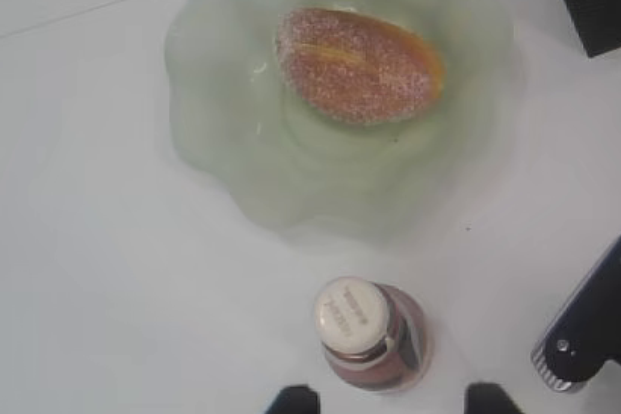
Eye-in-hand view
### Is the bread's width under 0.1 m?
Yes

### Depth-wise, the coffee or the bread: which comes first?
Between the coffee and the bread, the lens is nearest to the coffee.

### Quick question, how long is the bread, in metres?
The length of the bread is about 0.106 m.

